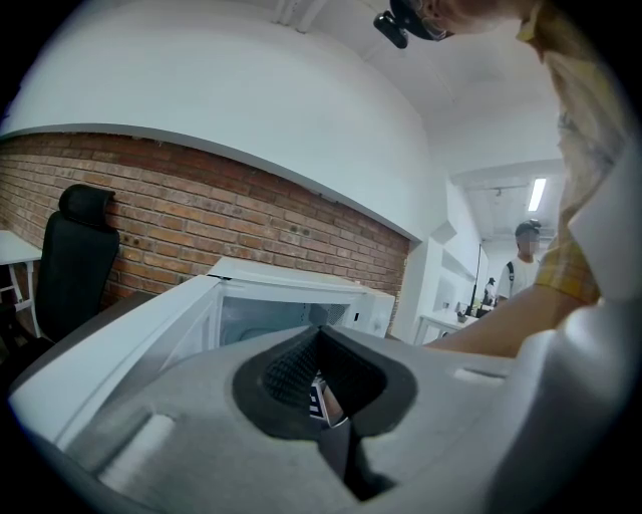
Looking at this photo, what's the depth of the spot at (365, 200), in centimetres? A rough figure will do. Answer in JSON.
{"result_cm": 86}
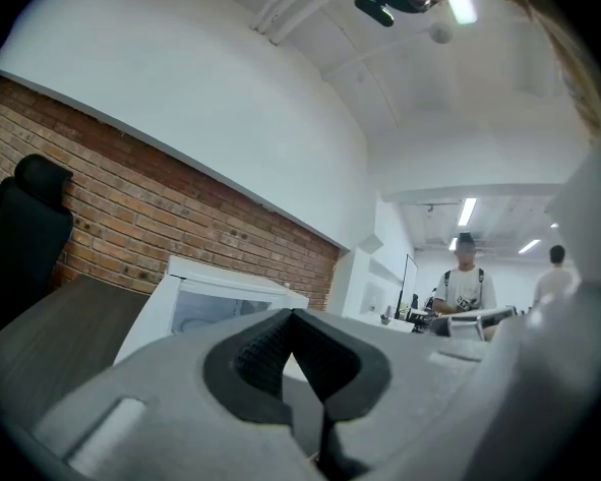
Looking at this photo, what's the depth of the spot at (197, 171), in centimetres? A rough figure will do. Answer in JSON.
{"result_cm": 69}
